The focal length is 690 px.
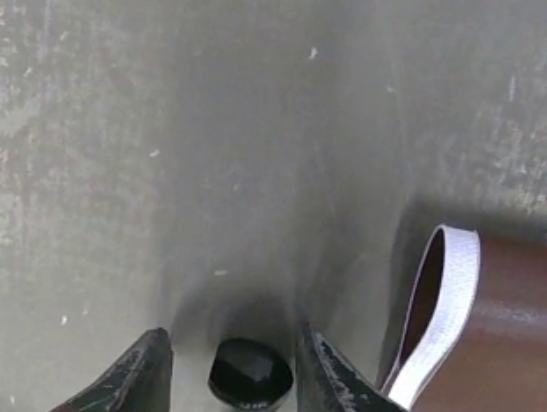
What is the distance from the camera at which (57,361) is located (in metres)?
0.16

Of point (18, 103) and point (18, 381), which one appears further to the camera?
point (18, 381)

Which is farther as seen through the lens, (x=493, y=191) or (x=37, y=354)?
(x=37, y=354)

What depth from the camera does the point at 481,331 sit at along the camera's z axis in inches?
4.90

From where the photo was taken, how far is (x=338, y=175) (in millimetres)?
137

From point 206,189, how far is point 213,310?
0.090 ft

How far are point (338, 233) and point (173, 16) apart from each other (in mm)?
53

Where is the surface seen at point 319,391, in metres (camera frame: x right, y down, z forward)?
(0.007, 0.029, 0.105)

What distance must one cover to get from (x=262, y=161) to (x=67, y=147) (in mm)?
40

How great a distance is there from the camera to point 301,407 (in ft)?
0.43

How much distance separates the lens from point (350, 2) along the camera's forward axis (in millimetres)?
127

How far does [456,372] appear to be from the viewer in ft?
0.45

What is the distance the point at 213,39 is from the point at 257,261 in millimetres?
45

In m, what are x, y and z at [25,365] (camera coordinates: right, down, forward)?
(-0.058, 0.038, 0.158)

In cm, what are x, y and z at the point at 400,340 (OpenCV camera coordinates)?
(2.7, 2.9, 14.6)

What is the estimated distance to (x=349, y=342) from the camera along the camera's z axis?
14.8 cm

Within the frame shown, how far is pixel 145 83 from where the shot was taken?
135 mm

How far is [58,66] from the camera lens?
135 mm

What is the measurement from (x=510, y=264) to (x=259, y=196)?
5.0 cm

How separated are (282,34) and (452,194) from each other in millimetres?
45

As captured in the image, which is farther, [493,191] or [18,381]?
[18,381]
